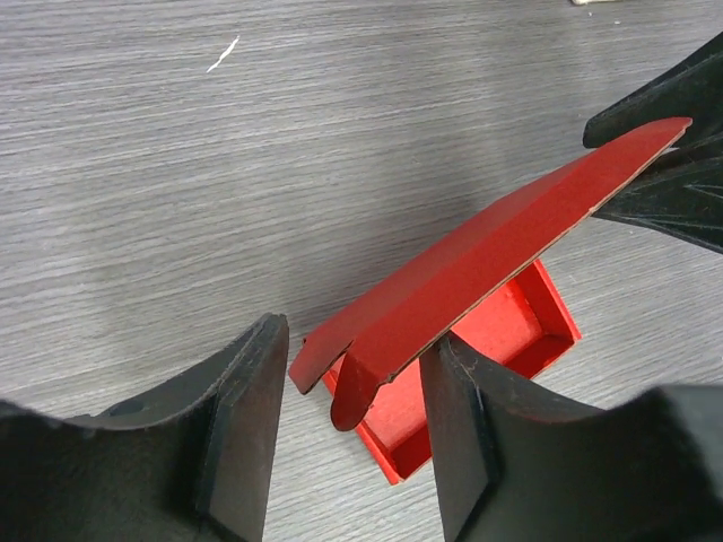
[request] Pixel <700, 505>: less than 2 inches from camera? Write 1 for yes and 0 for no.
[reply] 1
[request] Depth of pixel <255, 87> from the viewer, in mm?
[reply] 228 millimetres
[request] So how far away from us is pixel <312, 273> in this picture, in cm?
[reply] 23.0 centimetres
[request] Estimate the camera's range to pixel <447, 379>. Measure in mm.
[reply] 102 millimetres
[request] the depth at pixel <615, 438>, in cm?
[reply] 4.2 centimetres
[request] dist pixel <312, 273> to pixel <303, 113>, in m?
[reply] 0.085 metres
